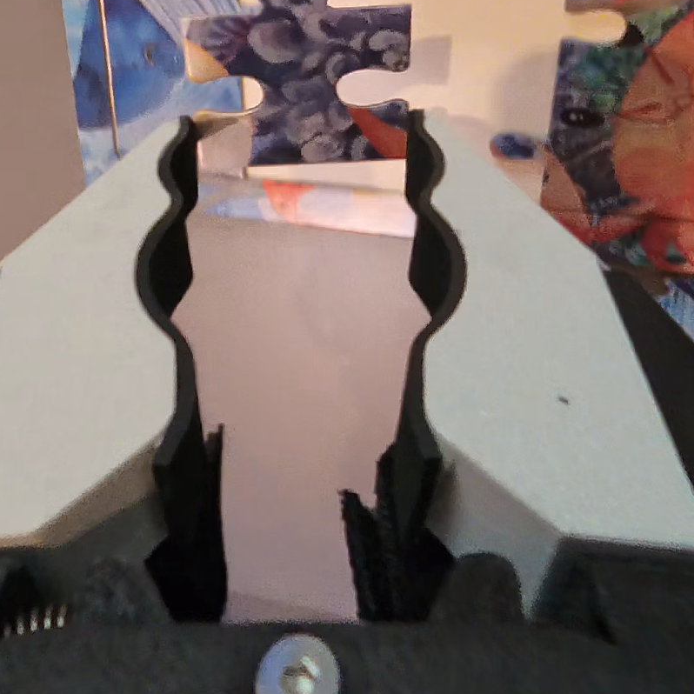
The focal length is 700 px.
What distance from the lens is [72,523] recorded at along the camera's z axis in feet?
0.221

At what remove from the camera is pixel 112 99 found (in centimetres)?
21.9

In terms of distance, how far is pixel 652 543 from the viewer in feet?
0.226

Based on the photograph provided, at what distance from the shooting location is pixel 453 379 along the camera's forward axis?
0.264ft

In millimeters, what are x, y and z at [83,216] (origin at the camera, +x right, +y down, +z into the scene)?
(-39, -20, 98)

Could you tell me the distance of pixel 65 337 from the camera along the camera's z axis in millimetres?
82

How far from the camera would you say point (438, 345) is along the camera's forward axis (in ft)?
0.274

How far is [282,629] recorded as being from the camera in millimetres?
58

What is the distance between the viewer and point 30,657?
55 mm

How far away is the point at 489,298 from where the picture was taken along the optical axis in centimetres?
9.0
